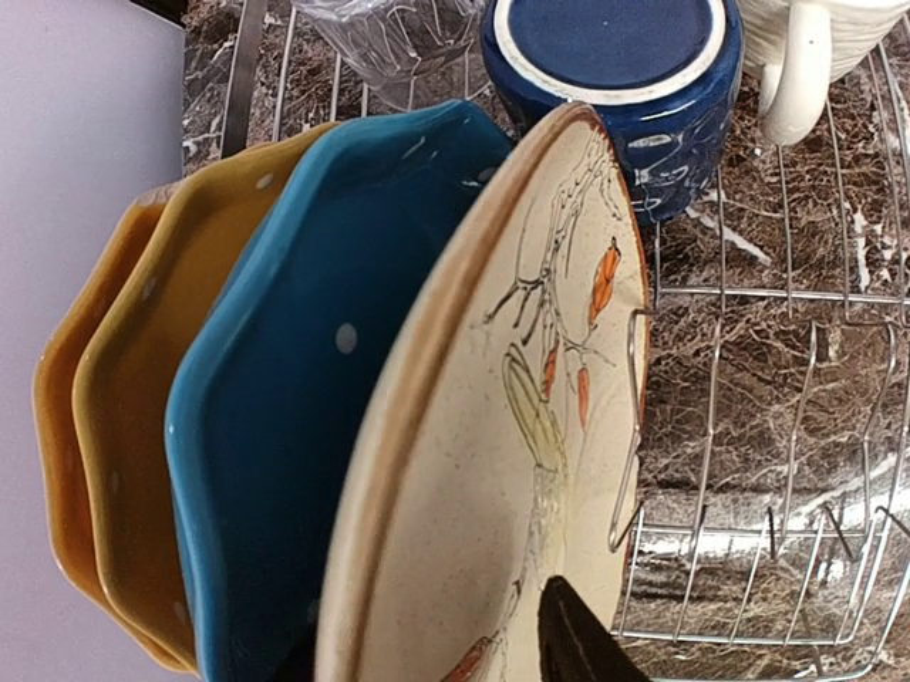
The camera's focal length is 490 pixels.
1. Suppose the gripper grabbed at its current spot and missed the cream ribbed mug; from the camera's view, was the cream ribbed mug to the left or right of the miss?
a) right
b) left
a)
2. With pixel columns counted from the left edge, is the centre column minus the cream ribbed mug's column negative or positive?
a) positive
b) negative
b)
